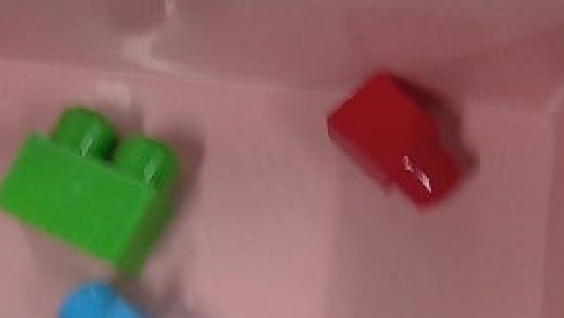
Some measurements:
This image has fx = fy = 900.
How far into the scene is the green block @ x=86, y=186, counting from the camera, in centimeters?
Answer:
~39.1 cm.
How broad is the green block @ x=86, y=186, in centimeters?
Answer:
~6.9 cm.
